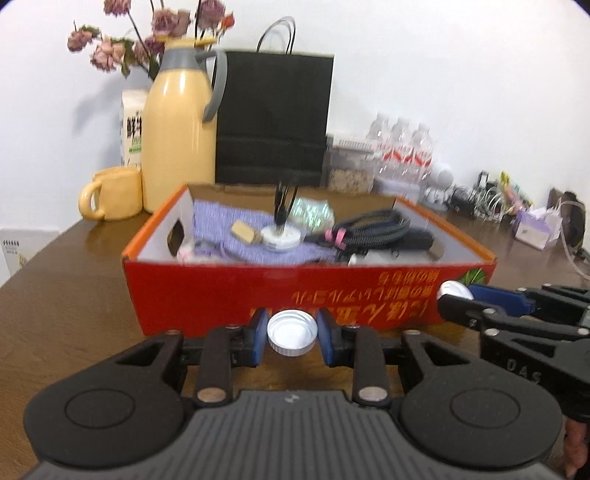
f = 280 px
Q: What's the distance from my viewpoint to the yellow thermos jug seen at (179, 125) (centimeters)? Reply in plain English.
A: Measured from the camera, the yellow thermos jug seen at (179, 125) is 39 centimeters away.
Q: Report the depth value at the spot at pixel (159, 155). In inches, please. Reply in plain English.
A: The camera is separated from the spot at pixel (159, 155) by 16 inches.
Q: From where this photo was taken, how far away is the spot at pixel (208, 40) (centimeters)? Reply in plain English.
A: Looking through the camera, the spot at pixel (208, 40) is about 35 centimeters away.
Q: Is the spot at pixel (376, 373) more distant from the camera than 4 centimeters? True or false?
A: True
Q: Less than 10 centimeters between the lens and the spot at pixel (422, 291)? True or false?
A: False
